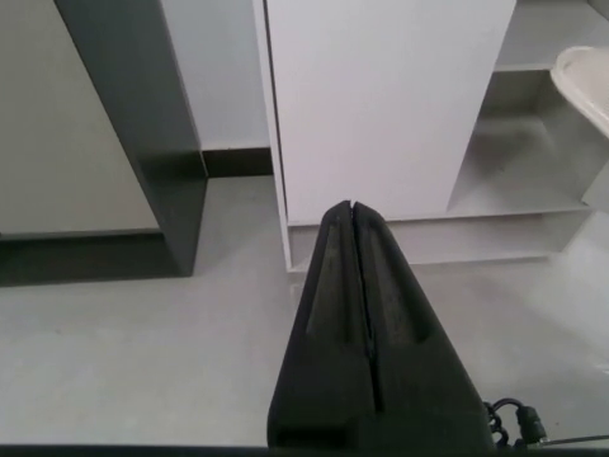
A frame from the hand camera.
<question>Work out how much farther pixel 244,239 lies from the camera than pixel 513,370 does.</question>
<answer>0.174 meters</answer>
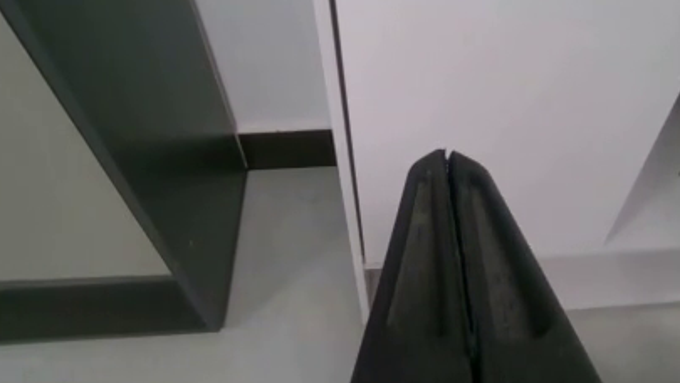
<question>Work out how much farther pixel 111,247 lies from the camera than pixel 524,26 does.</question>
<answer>0.205 meters</answer>
